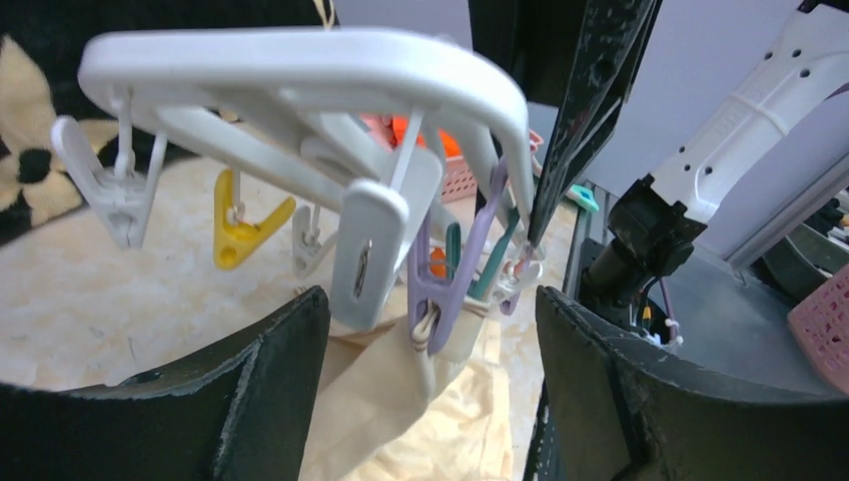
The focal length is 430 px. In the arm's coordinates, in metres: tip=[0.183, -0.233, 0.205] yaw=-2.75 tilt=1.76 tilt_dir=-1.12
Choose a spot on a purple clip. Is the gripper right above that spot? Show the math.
Purple clip: at (447, 291)
Spot straight below the gripper: (431, 296)
Offset right in the picture ≈ 0.007 m
Offset up in the picture ≈ 0.010 m
Picture right, in the arm's axes = (cos(yaw), sin(yaw)) = (cos(-2.75), sin(-2.75)) = (-0.924, -0.382)
Picture up, in the arm's axes = (-sin(yaw), cos(yaw)) = (0.382, -0.924)
Move = offset right × picture right + offset up × picture up = 0.007 × (-0.924, -0.382) + 0.010 × (0.382, -0.924) = (-0.003, -0.012) m
Target = tip + move = (0.183, -0.233) + (-0.003, -0.012) = (0.180, -0.245) m
Length of the move = √((-0.003)² + (-0.012)²) = 0.012 m
Lined up (within 0.02 m)? 0.012 < 0.02, so yes
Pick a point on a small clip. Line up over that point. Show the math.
Small clip: at (239, 235)
Spot straight below the gripper: (431, 296)
Offset right in the picture ≈ -0.081 m
Offset up in the picture ≈ 0.057 m
Picture right, in the arm's axes = (cos(yaw), sin(yaw)) = (cos(-2.75), sin(-2.75)) = (-0.924, -0.382)
Picture up, in the arm's axes = (-sin(yaw), cos(yaw)) = (0.382, -0.924)
Move = offset right × picture right + offset up × picture up = -0.081 × (-0.924, -0.382) + 0.057 × (0.382, -0.924) = (0.097, -0.022) m
Target = tip + move = (0.183, -0.233) + (0.097, -0.022) = (0.280, -0.255) m
Length of the move = √(0.097² + (-0.022)²) = 0.099 m
Lined up to begin with (within 0.02 m)? 0.099 ≥ 0.02, so no
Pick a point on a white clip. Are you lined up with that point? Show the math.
White clip: at (304, 230)
Spot straight below the gripper: (431, 296)
Offset right in the picture ≈ -0.057 m
Offset up in the picture ≈ 0.103 m
Picture right, in the arm's axes = (cos(yaw), sin(yaw)) = (cos(-2.75), sin(-2.75)) = (-0.924, -0.382)
Picture up, in the arm's axes = (-sin(yaw), cos(yaw)) = (0.382, -0.924)
Move = offset right × picture right + offset up × picture up = -0.057 × (-0.924, -0.382) + 0.103 × (0.382, -0.924) = (0.092, -0.073) m
Target = tip + move = (0.183, -0.233) + (0.092, -0.073) = (0.275, -0.306) m
Length of the move = √(0.092² + (-0.073)²) = 0.117 m
Lined up (within 0.02 m)? 0.117 ≥ 0.02, so no
